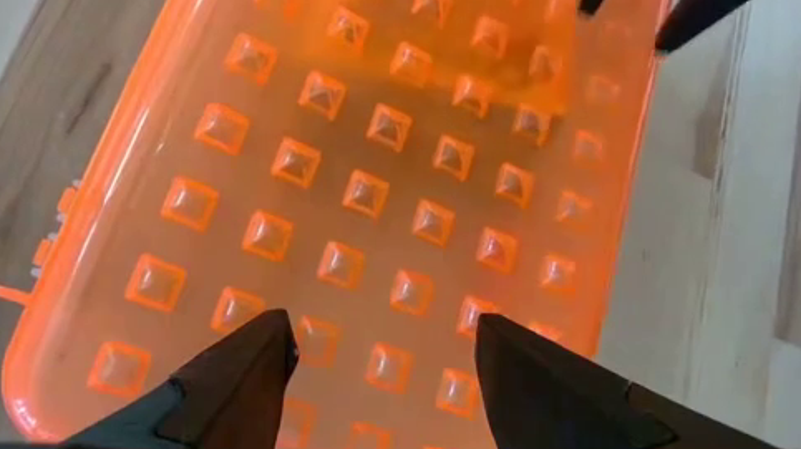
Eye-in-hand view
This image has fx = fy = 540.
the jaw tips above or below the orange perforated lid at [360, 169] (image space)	below
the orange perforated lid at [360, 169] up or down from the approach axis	up
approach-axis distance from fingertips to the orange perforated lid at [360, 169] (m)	0.036
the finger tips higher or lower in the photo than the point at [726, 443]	higher
